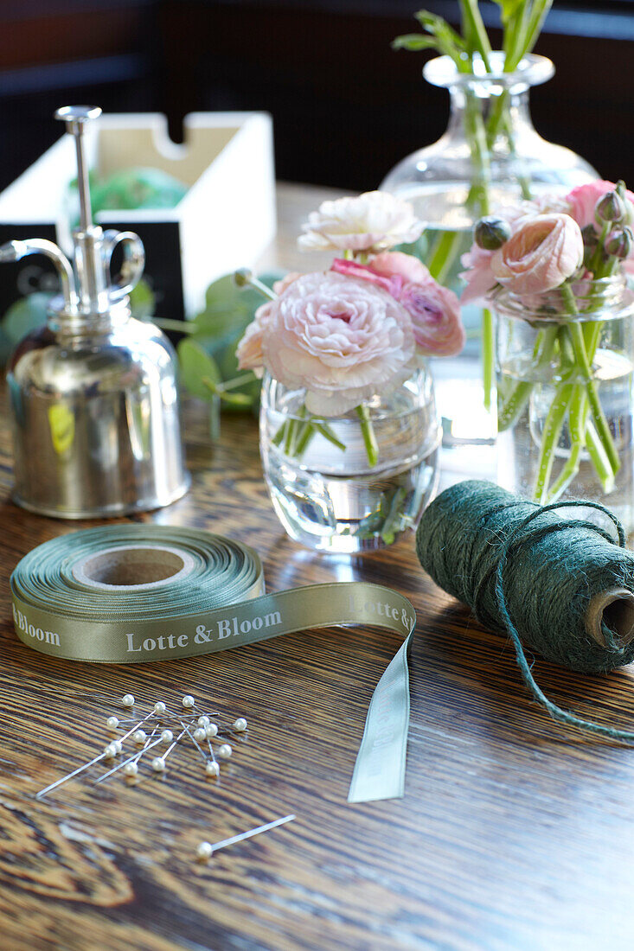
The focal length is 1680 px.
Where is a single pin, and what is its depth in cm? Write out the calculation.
Location: (214, 847)
Edges: (196, 854), (294, 816)
Size in the image = sqrt((294 - 196)^2 + (854 - 816)^2) = 105 px
Real size: about 3.2 cm
Depth = focal length * real size / size in the image = 1680 * 3.2 / 105 = 51.2 cm
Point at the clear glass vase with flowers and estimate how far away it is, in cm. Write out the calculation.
Location: (351, 380)
Edges: (340, 549), (366, 195)
Size in the image = sqrt((366 - 340)^2 + (549 - 195)^2) = 355 px
Real size: about 13.6 cm
Depth = focal length * real size / size in the image = 1680 * 13.6 / 355 = 64.4 cm
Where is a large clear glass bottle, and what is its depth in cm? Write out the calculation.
Location: (466, 194)
Edges: (455, 465), (492, 54)
Size in the image = sqrt((492 - 455)^2 + (465 - 54)^2) = 413 px
Real size: about 18.3 cm
Depth = focal length * real size / size in the image = 1680 * 18.3 / 413 = 74.4 cm
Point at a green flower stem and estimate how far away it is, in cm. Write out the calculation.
Location: (587, 373)
Edges: (565, 284), (614, 473)
Size in the image = sqrt((614 - 565)^2 + (473 - 284)^2) = 195 px
Real size: about 7.4 cm
Depth = focal length * real size / size in the image = 1680 * 7.4 / 195 = 63.8 cm
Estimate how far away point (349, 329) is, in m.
0.610
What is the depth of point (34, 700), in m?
0.590
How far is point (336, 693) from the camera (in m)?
0.588
